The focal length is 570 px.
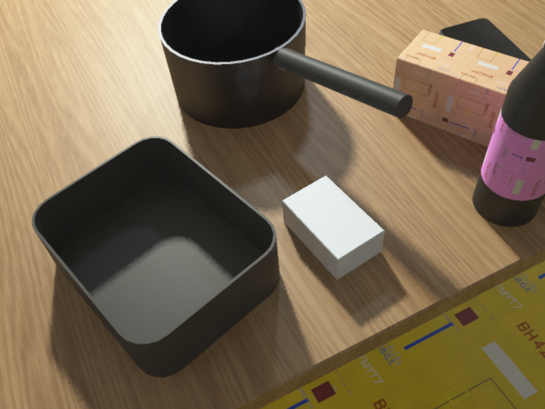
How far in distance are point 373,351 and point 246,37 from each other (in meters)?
0.71

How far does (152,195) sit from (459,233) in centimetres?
31.6

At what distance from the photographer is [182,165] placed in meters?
0.58

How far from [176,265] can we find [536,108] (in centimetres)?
33.9

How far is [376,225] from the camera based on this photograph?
0.52 meters

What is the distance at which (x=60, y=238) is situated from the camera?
0.56m

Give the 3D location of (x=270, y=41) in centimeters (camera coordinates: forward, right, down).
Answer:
(75.2, -0.3, -21.6)

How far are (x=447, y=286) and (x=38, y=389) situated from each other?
37.1cm

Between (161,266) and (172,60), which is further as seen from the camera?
(172,60)

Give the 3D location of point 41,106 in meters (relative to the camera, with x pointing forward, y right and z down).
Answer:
(0.717, -0.300, -0.127)

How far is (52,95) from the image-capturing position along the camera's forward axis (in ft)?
2.40

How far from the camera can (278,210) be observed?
586mm

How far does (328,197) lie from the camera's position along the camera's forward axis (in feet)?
1.80

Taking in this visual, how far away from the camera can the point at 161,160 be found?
59.8cm

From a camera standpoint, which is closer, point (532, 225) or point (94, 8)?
point (532, 225)

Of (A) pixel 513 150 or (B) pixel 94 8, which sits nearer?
(A) pixel 513 150

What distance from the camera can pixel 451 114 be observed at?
2.039 feet
